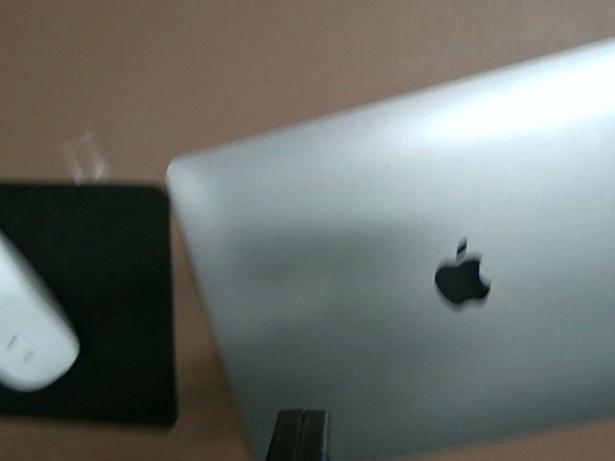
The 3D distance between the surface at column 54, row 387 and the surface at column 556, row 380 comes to 32.0 centimeters.
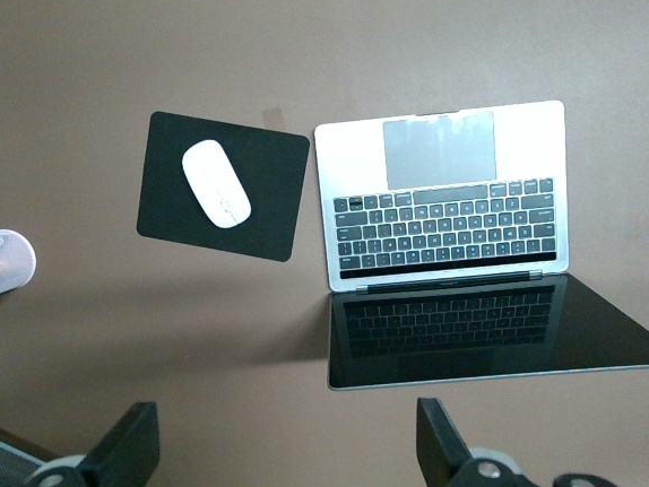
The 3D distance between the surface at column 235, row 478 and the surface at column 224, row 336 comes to 20.7 centimeters.
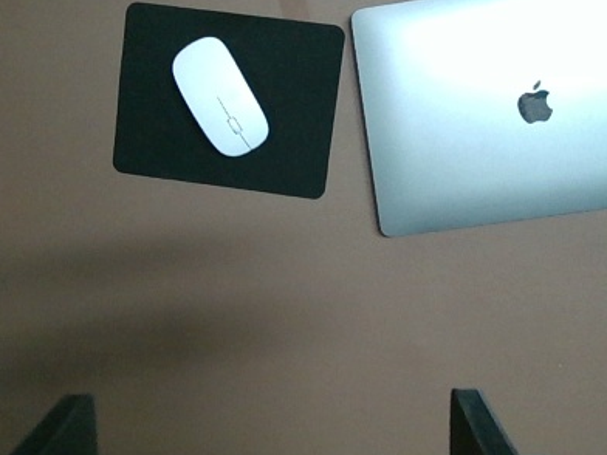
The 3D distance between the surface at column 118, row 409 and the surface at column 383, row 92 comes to 41.3 centimeters.
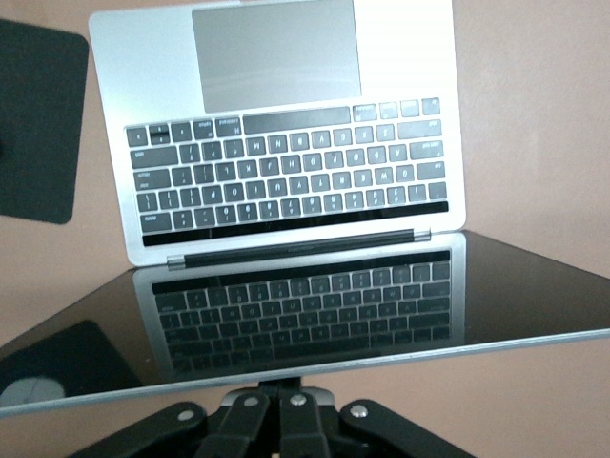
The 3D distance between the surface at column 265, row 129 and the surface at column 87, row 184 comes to 16.3 centimeters.
